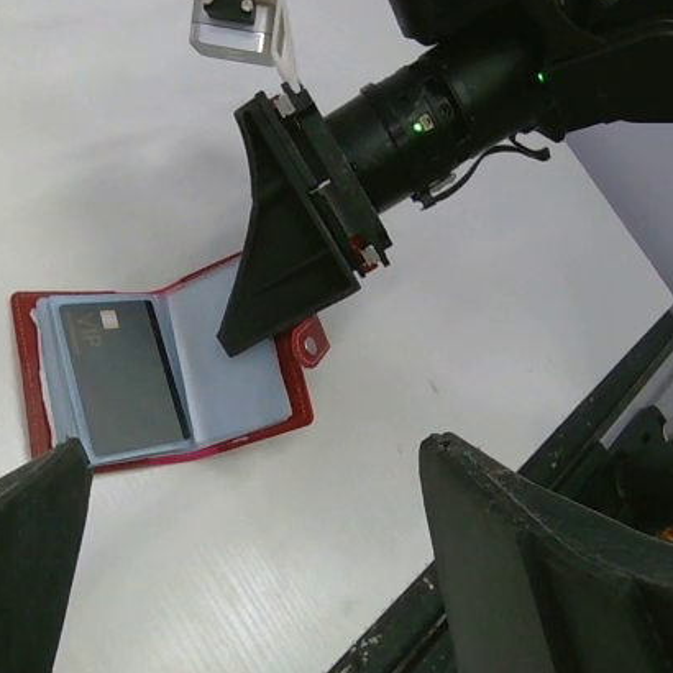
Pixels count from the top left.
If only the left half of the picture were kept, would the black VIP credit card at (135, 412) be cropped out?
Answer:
no
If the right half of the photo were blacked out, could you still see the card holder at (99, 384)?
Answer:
yes
